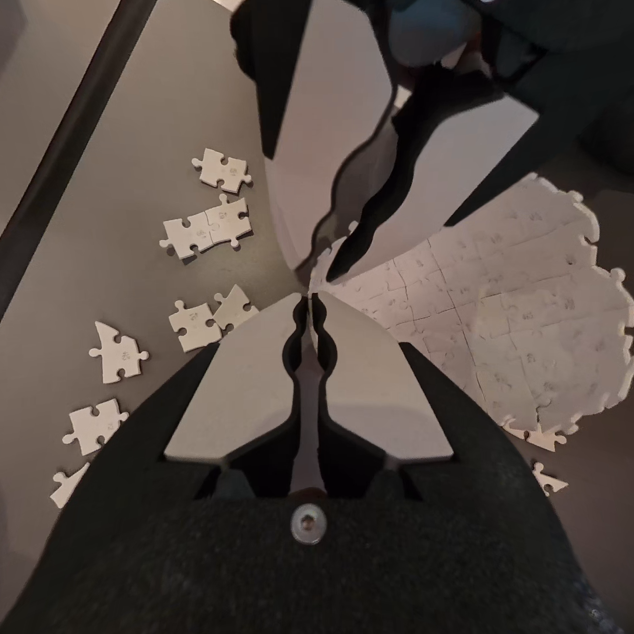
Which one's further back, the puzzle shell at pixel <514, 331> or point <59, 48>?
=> I'd go with point <59, 48>.
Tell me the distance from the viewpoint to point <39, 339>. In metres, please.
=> I'd estimate 0.191 m.
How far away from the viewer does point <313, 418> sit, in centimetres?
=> 20.2 cm.
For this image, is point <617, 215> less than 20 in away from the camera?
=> yes
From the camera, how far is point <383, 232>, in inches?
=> Its depth is about 4.4 in.
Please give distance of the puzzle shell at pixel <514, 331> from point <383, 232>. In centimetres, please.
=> I get 11.0 cm.
